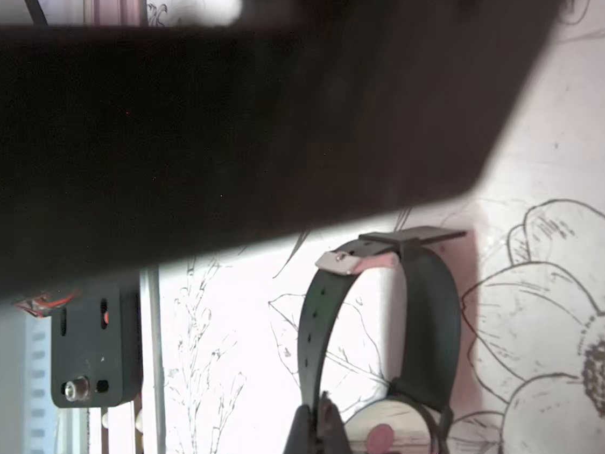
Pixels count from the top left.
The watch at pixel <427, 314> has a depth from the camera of twelve centimetres.
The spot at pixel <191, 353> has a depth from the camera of eighteen centimetres.
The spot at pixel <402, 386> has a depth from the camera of twelve centimetres.
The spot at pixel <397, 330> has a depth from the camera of thirteen centimetres.
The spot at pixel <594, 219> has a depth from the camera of ten centimetres.
